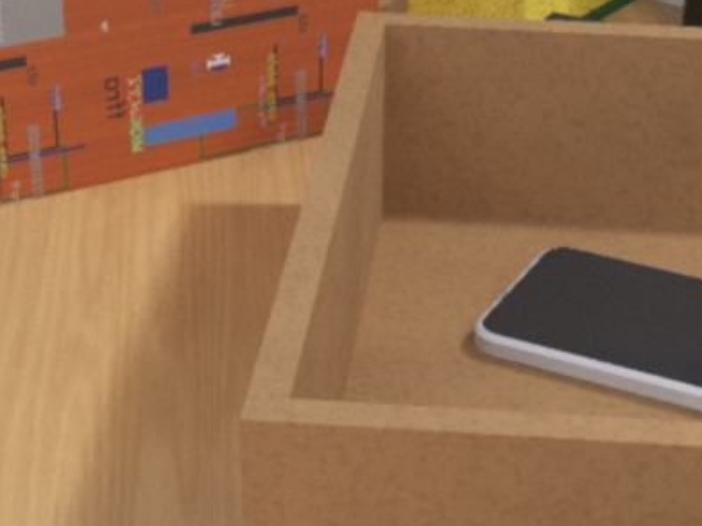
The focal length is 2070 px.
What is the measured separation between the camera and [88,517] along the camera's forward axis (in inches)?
22.79

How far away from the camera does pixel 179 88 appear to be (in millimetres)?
760

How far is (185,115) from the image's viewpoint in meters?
0.766

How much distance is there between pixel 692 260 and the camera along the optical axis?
2.315 feet

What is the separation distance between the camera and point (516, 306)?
2.167 ft

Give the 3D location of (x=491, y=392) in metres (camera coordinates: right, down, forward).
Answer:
(0.043, 0.040, 0.631)

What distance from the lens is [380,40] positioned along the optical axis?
2.262ft

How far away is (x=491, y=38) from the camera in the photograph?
2.299 ft

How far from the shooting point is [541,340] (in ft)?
2.106

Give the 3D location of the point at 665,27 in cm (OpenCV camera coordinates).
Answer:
(10.7, -8.0, 70.1)

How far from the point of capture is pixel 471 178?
726mm
